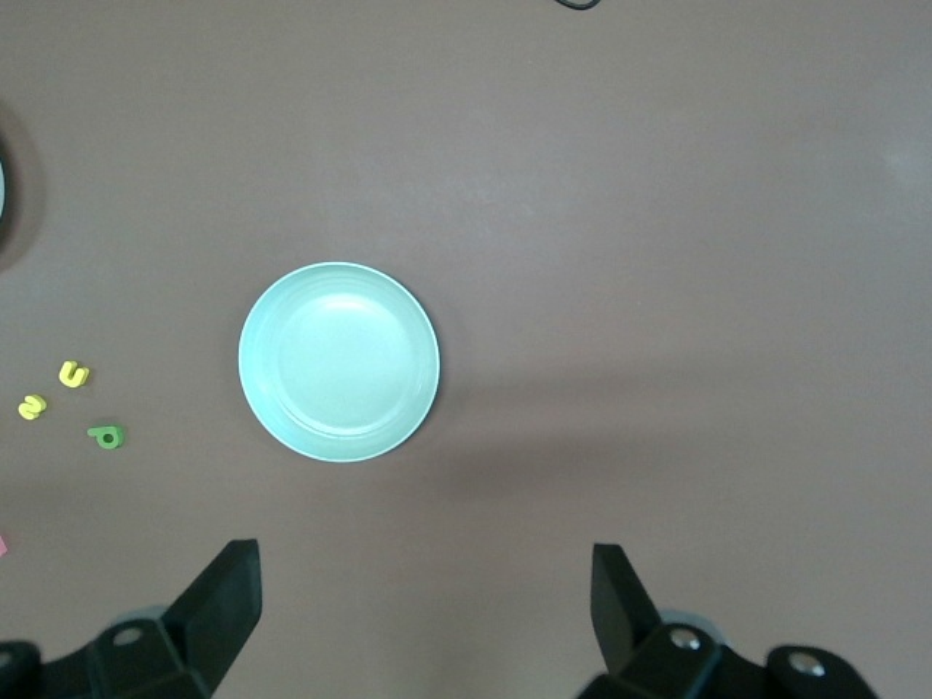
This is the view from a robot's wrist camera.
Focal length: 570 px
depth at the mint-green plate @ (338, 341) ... 56.9 centimetres.
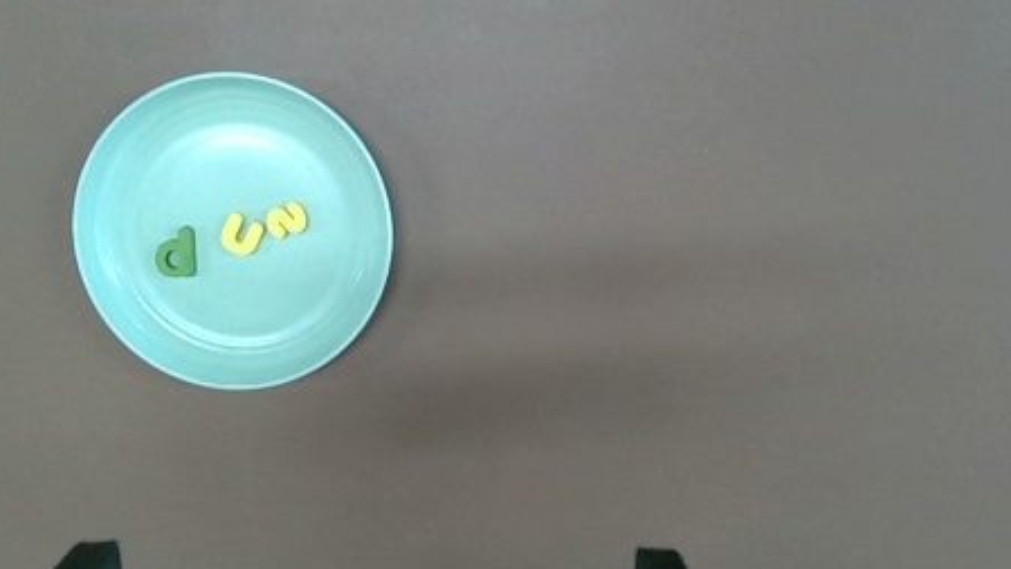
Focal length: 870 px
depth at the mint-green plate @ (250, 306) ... 56.6 centimetres.
